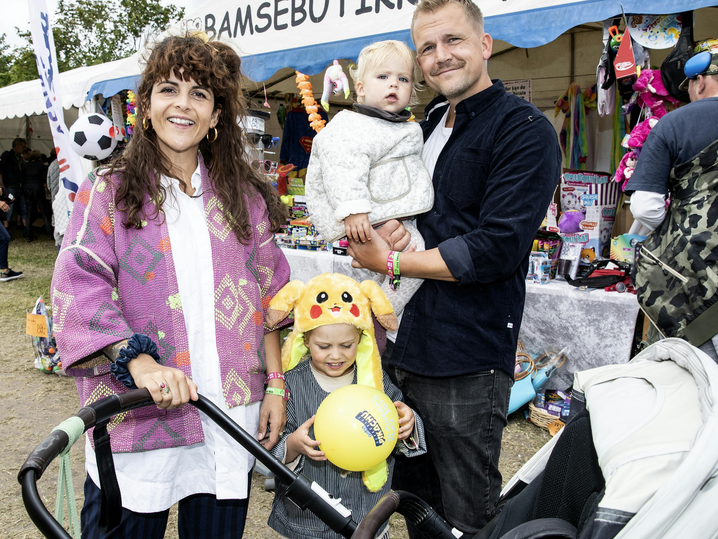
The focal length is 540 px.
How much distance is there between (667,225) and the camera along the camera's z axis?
2.63 m

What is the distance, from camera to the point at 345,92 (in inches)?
152

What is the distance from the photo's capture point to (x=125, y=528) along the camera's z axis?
140 centimetres

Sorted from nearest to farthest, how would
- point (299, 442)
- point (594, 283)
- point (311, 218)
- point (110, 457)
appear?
point (110, 457)
point (299, 442)
point (311, 218)
point (594, 283)

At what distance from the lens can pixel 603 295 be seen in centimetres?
356

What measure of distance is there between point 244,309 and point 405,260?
510 mm

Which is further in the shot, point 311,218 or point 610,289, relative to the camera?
point 610,289

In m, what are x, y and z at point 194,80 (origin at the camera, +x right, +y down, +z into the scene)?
(-0.45, -0.51, 1.43)

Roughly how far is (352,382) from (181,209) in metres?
0.83

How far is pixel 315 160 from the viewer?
80.9 inches

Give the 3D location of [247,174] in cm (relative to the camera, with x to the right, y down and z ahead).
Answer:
(-36, -30, 170)

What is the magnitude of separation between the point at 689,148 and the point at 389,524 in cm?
229

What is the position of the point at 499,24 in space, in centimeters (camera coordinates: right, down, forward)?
(91, -160, 362)

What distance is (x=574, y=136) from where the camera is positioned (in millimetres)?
5524

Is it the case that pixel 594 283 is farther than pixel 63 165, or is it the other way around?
pixel 63 165

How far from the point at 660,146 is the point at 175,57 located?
2.26 metres

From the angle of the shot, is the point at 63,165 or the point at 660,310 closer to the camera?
the point at 660,310

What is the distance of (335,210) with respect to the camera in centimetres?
187

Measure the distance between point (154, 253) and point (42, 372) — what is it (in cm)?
409

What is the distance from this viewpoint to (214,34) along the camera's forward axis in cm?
151

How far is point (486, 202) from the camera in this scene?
5.26ft

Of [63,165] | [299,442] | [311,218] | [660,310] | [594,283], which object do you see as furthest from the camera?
[63,165]

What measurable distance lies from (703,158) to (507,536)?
2.08 meters
